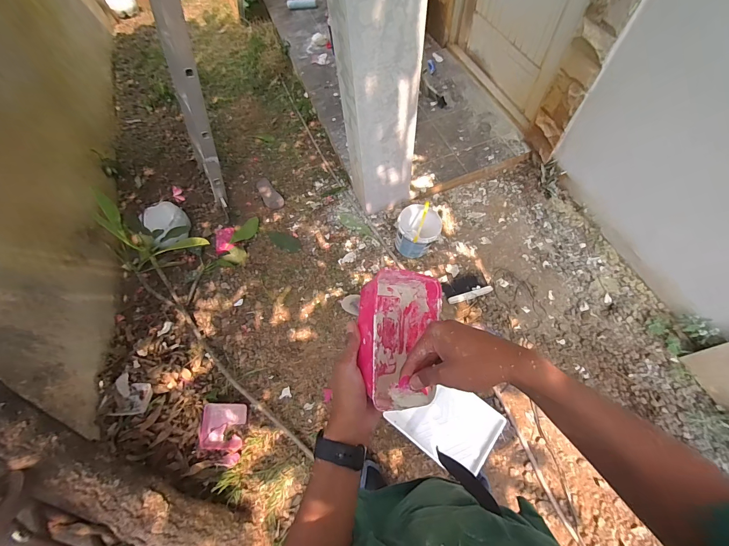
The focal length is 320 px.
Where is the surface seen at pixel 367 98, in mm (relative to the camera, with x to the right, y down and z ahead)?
(10, -604, 1114)

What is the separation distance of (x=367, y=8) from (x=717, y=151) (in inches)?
48.31

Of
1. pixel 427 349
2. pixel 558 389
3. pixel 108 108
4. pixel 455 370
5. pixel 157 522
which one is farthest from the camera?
pixel 108 108

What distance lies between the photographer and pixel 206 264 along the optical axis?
1622 millimetres

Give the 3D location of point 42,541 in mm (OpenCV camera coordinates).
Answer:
(-793, 663, 793)

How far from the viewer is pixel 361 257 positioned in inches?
63.67

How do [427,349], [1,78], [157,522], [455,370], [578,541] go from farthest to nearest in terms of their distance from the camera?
[1,78], [578,541], [157,522], [427,349], [455,370]

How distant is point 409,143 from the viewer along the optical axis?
4.576 feet

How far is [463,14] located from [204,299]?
2.210m

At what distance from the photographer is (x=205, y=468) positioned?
47.86 inches

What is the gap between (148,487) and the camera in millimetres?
962

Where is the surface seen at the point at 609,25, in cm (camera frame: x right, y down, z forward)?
(88.2, -89.0, 115.7)

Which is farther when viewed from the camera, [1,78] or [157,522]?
[1,78]

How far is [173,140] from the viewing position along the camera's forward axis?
2.017 m

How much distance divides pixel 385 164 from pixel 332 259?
516 millimetres

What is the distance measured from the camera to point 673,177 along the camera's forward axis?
1.245m

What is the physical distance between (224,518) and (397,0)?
1.699 m

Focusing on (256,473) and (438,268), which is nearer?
(256,473)

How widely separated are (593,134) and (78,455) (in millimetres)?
2181

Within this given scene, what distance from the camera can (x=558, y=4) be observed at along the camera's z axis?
138.9cm

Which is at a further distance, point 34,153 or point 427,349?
point 34,153

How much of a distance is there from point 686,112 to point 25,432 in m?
2.209

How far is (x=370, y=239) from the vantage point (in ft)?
5.428
